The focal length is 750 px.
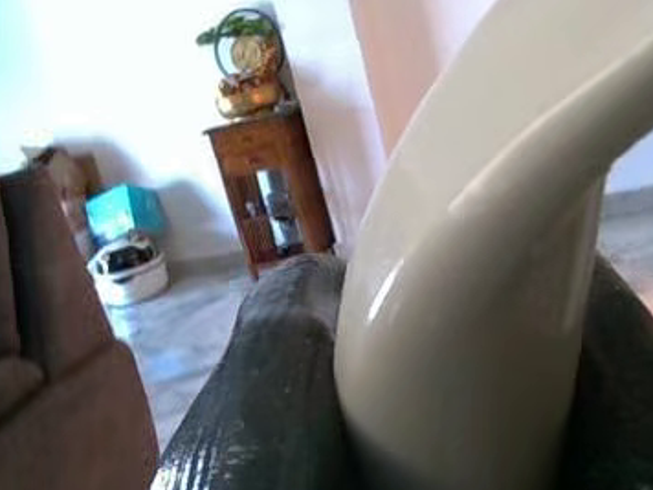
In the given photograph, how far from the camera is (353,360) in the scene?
2.58 inches

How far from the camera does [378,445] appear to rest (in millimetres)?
65

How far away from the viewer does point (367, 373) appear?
64mm

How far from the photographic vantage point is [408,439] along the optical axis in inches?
2.50

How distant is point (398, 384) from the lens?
0.063 meters

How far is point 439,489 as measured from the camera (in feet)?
0.213

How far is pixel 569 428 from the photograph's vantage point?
6.6 centimetres
